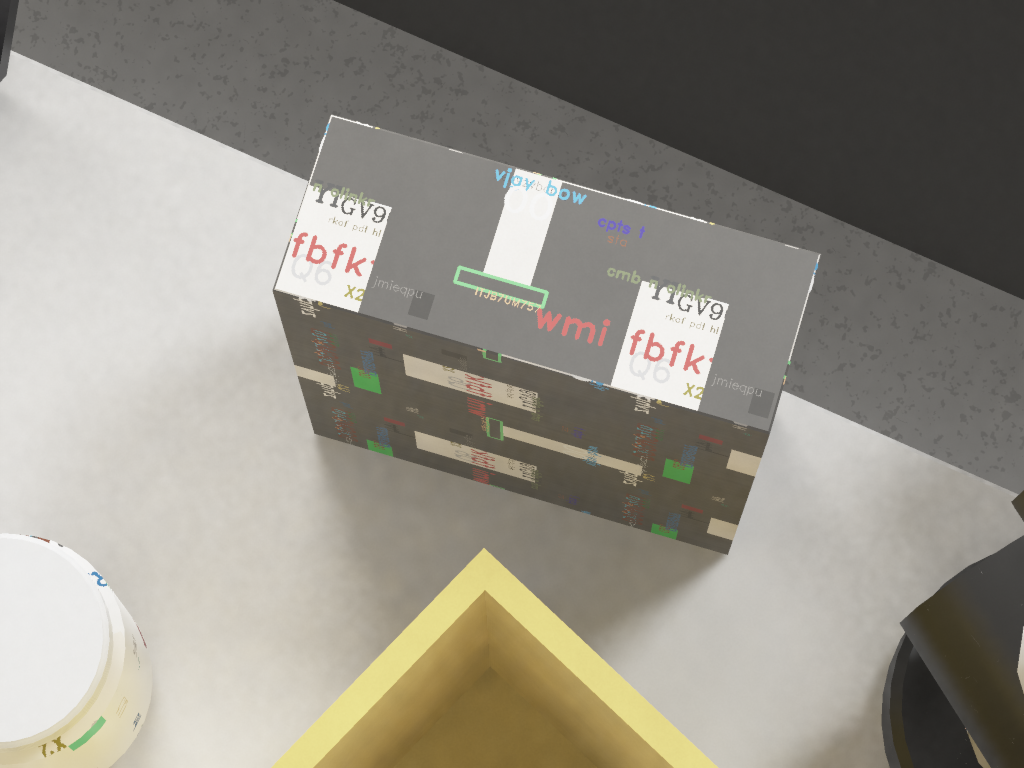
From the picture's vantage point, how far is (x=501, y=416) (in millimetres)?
1073

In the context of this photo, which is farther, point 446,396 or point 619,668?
point 619,668

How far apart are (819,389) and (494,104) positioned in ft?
0.87

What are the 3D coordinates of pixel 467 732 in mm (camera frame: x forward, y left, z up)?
(1167, 17, -132)

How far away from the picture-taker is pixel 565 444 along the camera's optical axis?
3.559 feet

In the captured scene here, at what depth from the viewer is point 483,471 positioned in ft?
3.84

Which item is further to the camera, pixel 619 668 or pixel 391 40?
pixel 391 40

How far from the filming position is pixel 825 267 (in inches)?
73.28

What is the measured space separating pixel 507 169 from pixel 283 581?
247 mm

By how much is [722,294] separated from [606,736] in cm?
17.2

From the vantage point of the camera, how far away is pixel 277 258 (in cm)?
121.5

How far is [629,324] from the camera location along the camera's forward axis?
992mm

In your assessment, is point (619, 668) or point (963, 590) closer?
point (963, 590)

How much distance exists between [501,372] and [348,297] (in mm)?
57

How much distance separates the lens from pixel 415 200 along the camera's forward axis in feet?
3.29

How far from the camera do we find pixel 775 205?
1.87m

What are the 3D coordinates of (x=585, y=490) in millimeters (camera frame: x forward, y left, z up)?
(1149, -27, -40)

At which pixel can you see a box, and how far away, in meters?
(538, 332), 0.992 meters
